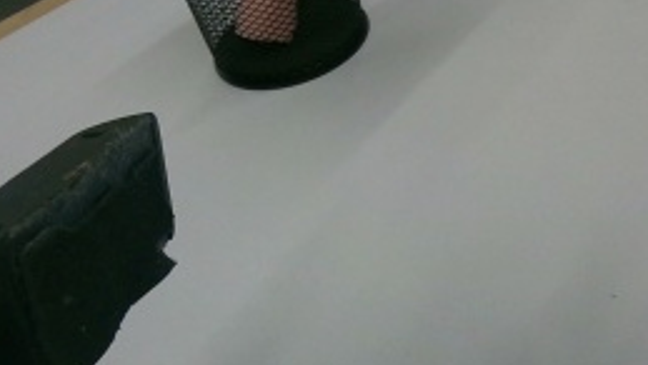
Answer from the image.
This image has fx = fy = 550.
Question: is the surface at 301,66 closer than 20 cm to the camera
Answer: no

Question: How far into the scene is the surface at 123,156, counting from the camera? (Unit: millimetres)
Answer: approximately 83 mm

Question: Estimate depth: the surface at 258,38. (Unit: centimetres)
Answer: approximately 26 cm

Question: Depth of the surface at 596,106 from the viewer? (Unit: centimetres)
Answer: approximately 20 cm

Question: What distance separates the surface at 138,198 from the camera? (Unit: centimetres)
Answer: approximately 9 cm

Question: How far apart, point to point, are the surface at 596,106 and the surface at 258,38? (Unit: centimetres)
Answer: approximately 16 cm

